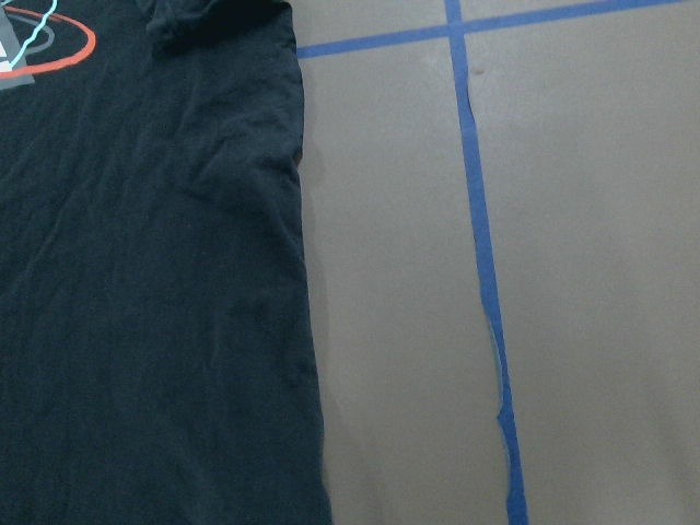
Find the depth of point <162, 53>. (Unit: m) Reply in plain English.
Judging by eye, point <162, 53> is 0.37 metres from the camera.
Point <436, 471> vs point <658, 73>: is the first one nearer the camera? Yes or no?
Yes
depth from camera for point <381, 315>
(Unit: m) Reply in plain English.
Point <381, 315> appears at a camera distance of 0.30 metres.
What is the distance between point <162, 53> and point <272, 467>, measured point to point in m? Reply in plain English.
As the crow flies, point <162, 53> to point <272, 467> is 0.30 metres.
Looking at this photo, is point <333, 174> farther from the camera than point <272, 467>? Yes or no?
Yes
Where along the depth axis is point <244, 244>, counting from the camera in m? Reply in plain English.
The camera is separated from point <244, 244> by 0.32 metres.
